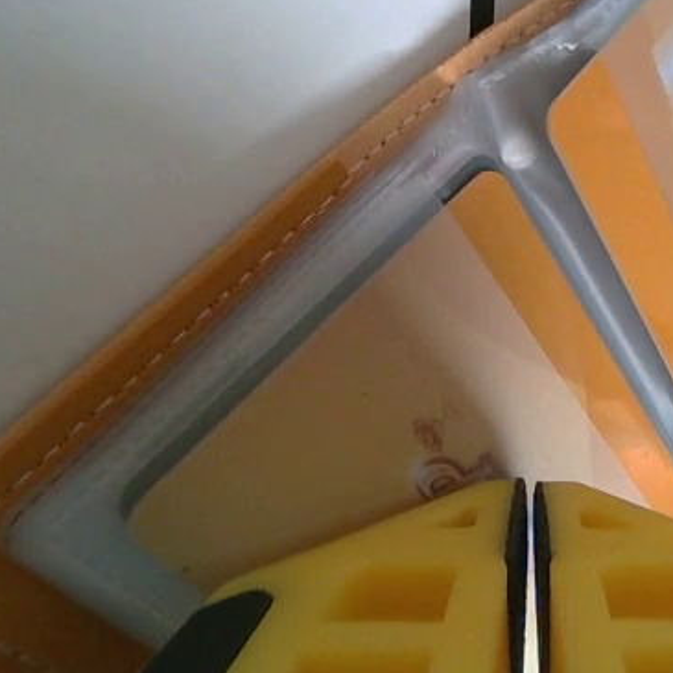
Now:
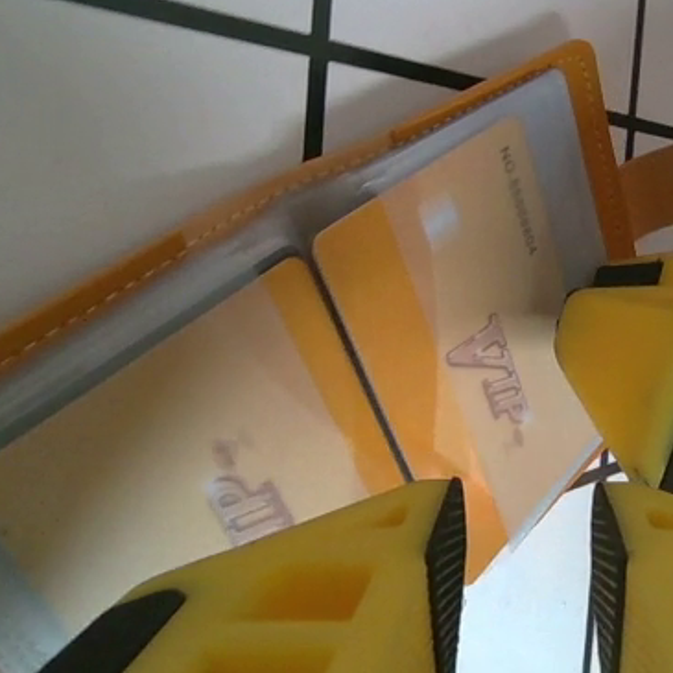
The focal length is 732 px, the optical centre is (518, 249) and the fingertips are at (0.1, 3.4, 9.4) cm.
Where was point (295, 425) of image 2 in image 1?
[513, 382]
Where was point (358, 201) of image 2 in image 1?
[575, 66]
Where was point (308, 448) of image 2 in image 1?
[531, 405]
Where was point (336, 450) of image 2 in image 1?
[563, 400]
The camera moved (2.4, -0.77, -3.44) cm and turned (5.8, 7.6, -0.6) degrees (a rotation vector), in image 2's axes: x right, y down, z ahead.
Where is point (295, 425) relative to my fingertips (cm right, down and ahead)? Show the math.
Same point in image 1: (513, 382)
Lens distortion: small
With the camera's turn undone = (513, 382) rotated by (-5.8, -7.6, 0.6) degrees = (412, 462)
Disparity in x = 412 - 295 = 117 px
Pixels from centre = 412 - 518 = -106 px
Depth = (focal length * move right - pixels from centre * move ahead) / disparity = (732 * 2.4 - (-106) * (-3.44)) / 117 = (1756.8 - 364.64) / 117 = 1392.16 / 117 = 11.9 cm
Right of the camera = (x - centre x) * depth / focal length = (295 - 518) * 11.9 / 732 = -3.6 cm
Down from the camera = (y - centre y) * depth / focal length = (425 - 249) * 11.9 / 732 = 2.9 cm
From the fingertips = (right, down, depth) - fingertips = (-3.6, 2.9, 11.9) - (0.1, 3.4, 9.4) = (-3.7, -0.5, 2.5) cm
Between the fingers? no
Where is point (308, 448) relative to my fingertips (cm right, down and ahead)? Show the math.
Same point in image 1: (531, 405)
Lens distortion: small
With the camera's turn undone = (531, 405) rotated by (-5.8, -7.6, 0.6) degrees = (430, 486)
Disparity in x = 430 - 308 = 122 px
Pixels from centre = 430 - 518 = -88 px
Depth = (focal length * move right - pixels from centre * move ahead) / disparity = (732 * 2.4 - (-88) * (-3.44)) / 122 = (1756.8 - 302.72) / 122 = 1454.08 / 122 = 11.9 cm
Right of the camera = (x - centre x) * depth / focal length = (308 - 518) * 11.9 / 732 = -3.4 cm
Down from the camera = (y - centre y) * depth / focal length = (448 - 249) * 11.9 / 732 = 3.2 cm
From the fingertips = (right, down, depth) - fingertips = (-3.4, 3.2, 11.9) - (0.1, 3.4, 9.4) = (-3.5, -0.2, 2.5) cm
Between the fingers? no
